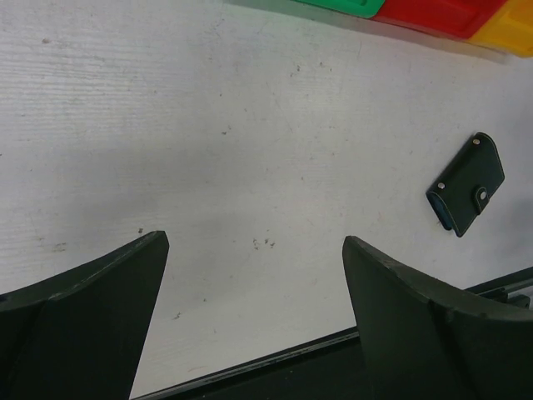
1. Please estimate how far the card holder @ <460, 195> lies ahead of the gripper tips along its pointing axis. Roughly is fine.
17 cm
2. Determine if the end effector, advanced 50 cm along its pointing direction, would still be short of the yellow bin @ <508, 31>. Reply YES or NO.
NO
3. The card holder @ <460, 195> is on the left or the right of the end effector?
right
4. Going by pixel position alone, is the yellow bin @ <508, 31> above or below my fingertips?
above
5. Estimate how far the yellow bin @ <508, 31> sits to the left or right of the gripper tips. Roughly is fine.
right: 24 cm
